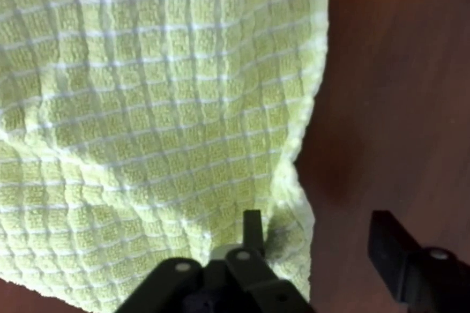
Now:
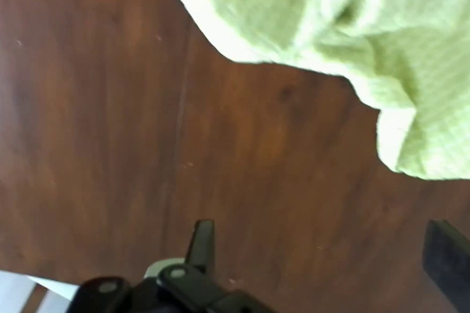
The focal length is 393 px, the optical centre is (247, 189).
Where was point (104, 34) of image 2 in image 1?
out of view
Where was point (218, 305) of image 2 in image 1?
on the gripper
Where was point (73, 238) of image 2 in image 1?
out of view
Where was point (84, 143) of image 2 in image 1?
out of view
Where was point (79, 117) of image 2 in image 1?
out of view
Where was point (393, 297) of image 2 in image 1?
out of view
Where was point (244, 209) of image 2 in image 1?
out of view
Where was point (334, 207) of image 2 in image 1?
out of view
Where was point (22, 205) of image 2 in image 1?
out of view
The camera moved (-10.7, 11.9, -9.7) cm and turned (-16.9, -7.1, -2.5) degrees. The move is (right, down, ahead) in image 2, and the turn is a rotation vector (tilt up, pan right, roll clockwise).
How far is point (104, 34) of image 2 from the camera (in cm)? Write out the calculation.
Match in image 1: out of view, so can't triangulate
Depth ~ 33.6 cm
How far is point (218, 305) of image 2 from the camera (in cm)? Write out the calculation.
Match in image 1: it moves with the camera, so can't triangulate
Depth ~ 9.3 cm
